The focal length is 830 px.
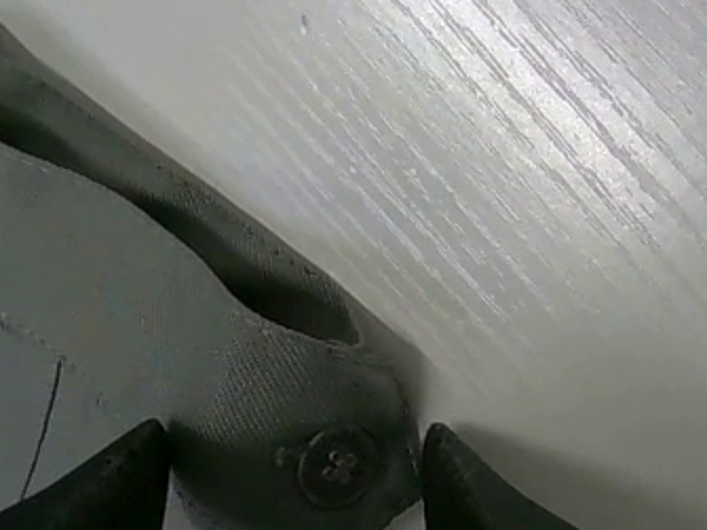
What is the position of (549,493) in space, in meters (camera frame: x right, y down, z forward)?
(0.033, 0.039, 0.139)

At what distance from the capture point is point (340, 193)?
156 millimetres

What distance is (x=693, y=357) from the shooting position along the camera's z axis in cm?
12.7

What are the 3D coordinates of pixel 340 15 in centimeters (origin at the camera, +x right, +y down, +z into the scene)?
(-0.2, -4.5, 15.4)

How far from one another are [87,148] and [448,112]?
76 millimetres

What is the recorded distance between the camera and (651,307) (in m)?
0.130

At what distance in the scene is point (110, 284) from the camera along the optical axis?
0.156m

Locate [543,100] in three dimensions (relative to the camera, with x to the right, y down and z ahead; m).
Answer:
(0.030, -0.026, 0.137)

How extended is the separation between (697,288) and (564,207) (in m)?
0.024

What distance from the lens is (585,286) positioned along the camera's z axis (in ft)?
0.441

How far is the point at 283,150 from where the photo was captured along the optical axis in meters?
0.162

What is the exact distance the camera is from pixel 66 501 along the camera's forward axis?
0.100 m

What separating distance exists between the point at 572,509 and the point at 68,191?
0.111 m

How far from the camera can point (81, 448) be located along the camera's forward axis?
16.5cm

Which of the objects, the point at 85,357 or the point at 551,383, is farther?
the point at 85,357

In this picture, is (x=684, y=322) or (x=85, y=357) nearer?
(x=684, y=322)

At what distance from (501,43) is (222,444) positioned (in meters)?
0.081

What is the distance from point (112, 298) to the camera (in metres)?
0.155

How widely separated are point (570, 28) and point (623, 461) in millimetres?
69

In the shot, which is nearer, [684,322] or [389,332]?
[684,322]

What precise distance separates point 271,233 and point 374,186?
0.023 metres
